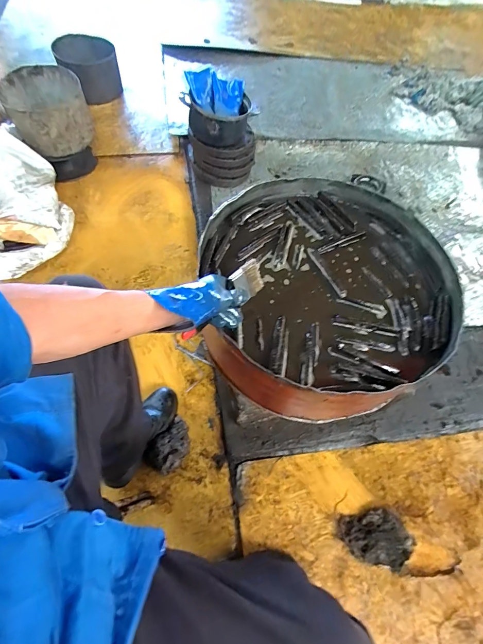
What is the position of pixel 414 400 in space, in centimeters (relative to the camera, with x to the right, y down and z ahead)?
(52.0, 23.6, 99.6)

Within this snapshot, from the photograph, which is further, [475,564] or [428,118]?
[428,118]

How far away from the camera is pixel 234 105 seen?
1.237m

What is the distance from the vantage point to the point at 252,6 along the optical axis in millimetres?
2068

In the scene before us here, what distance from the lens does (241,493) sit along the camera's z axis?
2.849 ft

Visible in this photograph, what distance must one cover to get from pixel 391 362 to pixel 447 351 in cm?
10.4

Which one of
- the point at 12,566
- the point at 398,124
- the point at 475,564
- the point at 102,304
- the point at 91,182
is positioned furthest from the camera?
the point at 398,124

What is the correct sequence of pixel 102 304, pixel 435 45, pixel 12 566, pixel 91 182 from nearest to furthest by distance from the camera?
1. pixel 12 566
2. pixel 102 304
3. pixel 91 182
4. pixel 435 45

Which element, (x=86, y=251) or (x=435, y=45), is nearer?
(x=86, y=251)

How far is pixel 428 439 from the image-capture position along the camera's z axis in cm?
96.9

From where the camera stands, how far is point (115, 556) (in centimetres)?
40.4

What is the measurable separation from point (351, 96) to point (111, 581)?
219.5cm

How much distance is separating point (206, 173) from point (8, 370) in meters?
1.181

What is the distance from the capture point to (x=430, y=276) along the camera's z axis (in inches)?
30.98

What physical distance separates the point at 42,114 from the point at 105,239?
0.420 meters

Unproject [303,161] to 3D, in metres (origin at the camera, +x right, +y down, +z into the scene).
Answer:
(0.279, -0.724, 1.490)

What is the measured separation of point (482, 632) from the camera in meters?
0.779

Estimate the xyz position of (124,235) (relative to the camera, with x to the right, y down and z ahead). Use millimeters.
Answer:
(-441, -328, 1251)

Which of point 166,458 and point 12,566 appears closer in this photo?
point 12,566

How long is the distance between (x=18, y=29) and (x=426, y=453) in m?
2.487

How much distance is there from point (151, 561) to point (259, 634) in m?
0.148

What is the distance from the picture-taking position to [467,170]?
1523mm

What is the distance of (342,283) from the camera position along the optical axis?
2.513ft
